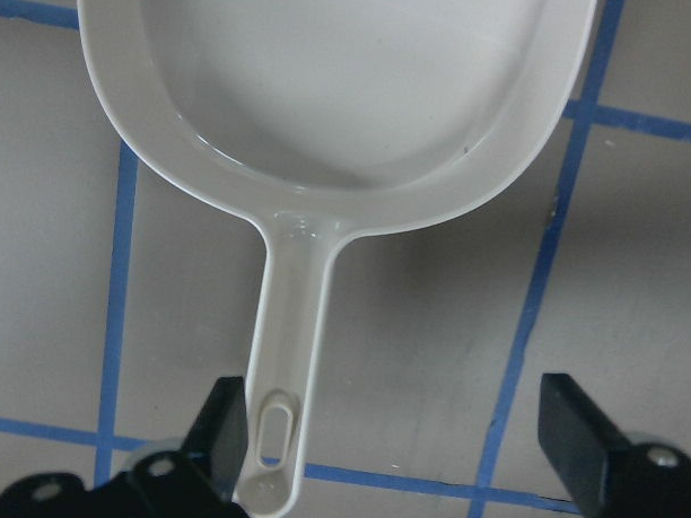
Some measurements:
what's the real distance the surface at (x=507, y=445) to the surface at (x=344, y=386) 10.9 cm.
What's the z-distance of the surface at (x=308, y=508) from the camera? 33.4 cm.
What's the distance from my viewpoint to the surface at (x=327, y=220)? 23.7 cm.
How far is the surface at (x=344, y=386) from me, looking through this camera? 31.6 cm.
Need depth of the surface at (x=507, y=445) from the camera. 32.7 cm.
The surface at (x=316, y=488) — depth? 33.1 cm.
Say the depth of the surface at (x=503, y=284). 30.3 cm.
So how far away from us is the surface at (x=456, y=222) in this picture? 29.4 cm.
